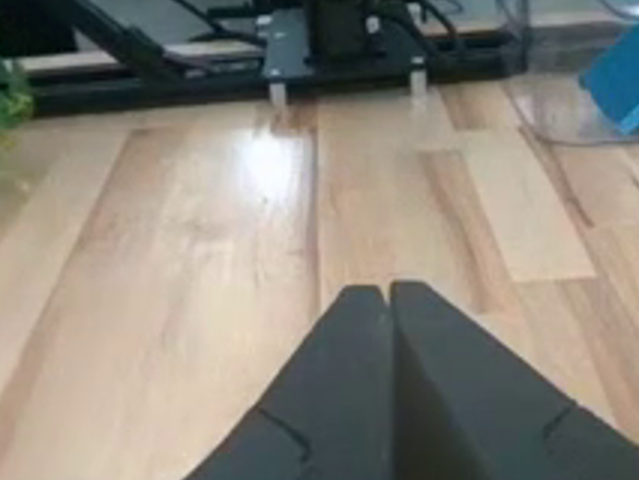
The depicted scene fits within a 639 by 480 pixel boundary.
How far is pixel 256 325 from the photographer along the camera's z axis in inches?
18.00

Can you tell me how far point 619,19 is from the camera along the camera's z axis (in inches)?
24.83

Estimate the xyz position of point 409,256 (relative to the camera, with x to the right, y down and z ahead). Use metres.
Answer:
(0.046, 0.008, 0.505)

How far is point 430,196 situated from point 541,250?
0.298ft

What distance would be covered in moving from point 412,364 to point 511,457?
0.060ft

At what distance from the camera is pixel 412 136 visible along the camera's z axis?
657mm

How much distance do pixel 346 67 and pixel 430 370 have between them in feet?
2.191

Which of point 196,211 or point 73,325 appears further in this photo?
point 196,211

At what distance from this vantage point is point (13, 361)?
0.448 metres

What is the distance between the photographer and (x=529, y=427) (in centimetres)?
7.3

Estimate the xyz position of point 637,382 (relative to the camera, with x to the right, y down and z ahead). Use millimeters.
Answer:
(127, 56, 397)

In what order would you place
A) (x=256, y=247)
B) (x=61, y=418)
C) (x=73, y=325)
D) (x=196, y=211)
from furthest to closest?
(x=196, y=211) > (x=256, y=247) > (x=73, y=325) > (x=61, y=418)

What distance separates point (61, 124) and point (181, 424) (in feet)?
1.324

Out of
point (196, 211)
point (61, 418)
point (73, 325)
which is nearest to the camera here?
point (61, 418)

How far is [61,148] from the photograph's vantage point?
0.690 metres

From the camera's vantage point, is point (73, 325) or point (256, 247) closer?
point (73, 325)

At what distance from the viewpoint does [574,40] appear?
0.640 metres

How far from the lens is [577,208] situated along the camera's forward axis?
538 mm

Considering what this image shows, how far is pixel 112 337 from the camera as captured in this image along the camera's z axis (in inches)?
18.08

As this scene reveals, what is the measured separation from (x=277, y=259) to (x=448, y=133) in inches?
7.78

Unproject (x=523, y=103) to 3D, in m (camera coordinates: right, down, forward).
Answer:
(0.143, -0.097, 0.683)

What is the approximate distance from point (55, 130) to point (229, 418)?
1.327 ft
